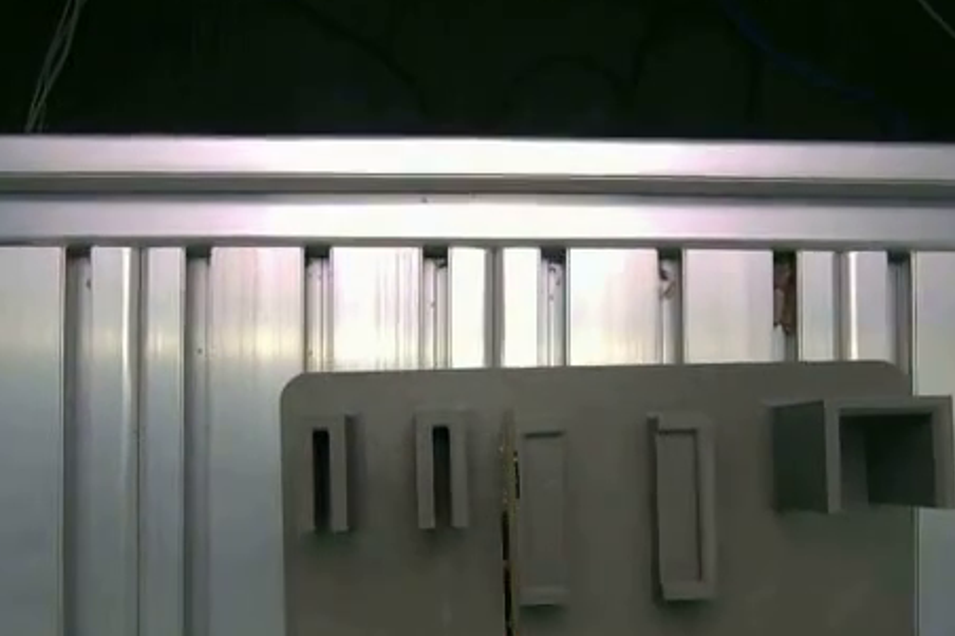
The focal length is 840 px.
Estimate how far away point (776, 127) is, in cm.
111.3
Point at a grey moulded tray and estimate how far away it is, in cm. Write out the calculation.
Position in the image: (715, 520)
Endpoints: (288, 614), (913, 600)
Apparent size = √((913 - 288)² + (614 - 600)²) = 625 px
Actual size ≈ 20.7 cm
Depth = focal length · actual size / apparent size = 840 · 20.7 / 625 = 27.8 cm
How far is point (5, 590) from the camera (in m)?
0.28
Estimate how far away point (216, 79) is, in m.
1.10
